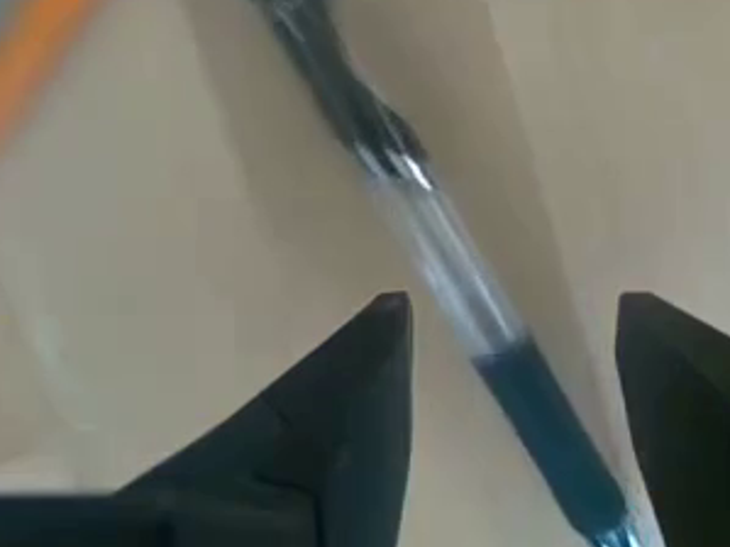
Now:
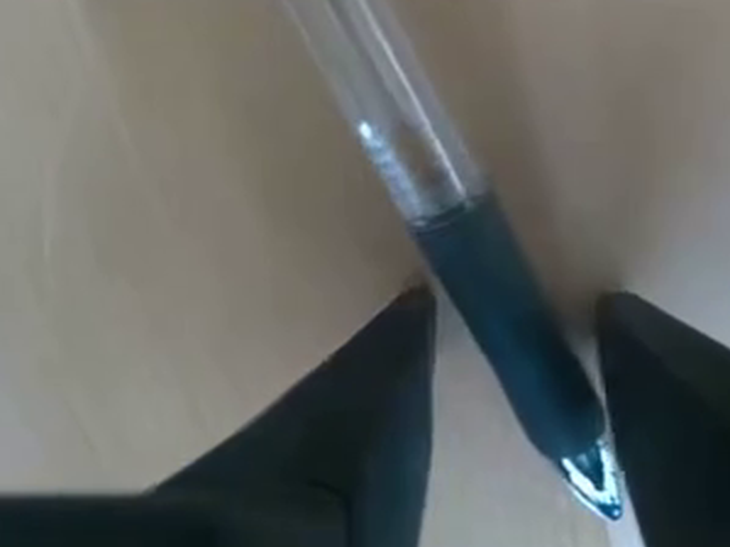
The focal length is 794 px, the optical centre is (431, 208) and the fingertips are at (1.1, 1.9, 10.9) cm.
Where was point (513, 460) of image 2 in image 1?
out of view
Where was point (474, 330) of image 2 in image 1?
[523, 438]
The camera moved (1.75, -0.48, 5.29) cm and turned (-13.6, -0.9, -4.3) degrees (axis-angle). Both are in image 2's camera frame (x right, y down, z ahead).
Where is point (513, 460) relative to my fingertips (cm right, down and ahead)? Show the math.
Match in image 1: out of view, so can't triangulate
Estimated depth ≈ 10.1 cm
Right of the camera = (x - centre x) · depth / focal length = (513 - 431) · 10.1 / 794 = 1.0 cm
Down from the camera = (y - centre y) · depth / focal length = (460 - 208) · 10.1 / 794 = 3.2 cm
Offset = (right, down, depth) - fingertips = (1.0, 3.2, 10.1) - (1.1, 1.9, 10.9) = (-0.1, 1.3, -0.8) cm
Would closing now pinch that exact spot? yes
